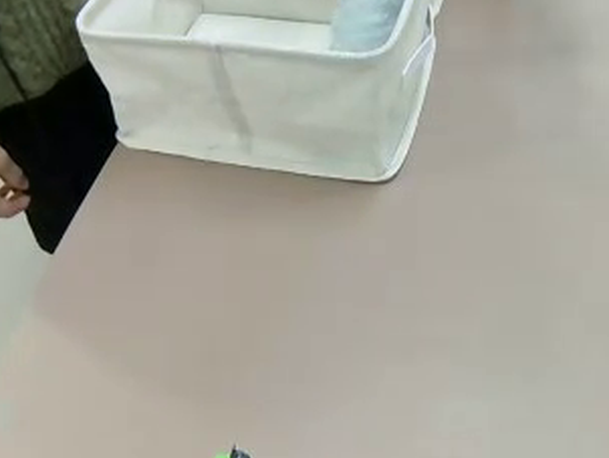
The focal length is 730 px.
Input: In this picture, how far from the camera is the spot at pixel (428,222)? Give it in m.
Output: Close to 0.604m.
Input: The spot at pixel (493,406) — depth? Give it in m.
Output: Its depth is about 0.502m.
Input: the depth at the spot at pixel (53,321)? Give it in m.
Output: 0.583m or so.
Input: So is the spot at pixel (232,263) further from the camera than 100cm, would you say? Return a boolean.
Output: False
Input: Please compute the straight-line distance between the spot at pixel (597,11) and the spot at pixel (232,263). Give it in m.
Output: About 0.501m.
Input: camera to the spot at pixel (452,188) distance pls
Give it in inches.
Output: Approximately 24.5in.
